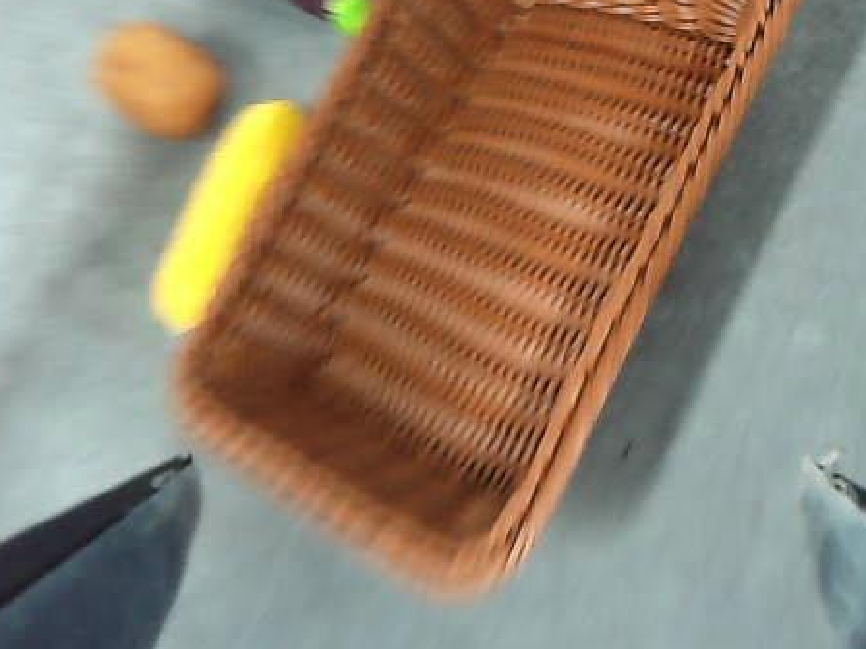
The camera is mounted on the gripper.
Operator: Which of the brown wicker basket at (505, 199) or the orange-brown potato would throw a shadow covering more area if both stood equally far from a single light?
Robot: The brown wicker basket.
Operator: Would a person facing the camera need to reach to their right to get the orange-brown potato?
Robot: Yes.
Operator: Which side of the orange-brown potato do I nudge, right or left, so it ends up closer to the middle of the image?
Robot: Left.
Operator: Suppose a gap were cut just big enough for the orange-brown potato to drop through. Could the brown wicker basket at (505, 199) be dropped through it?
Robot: No.
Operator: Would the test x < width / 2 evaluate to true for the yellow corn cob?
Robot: Yes.
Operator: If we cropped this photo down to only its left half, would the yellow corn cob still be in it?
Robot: Yes.
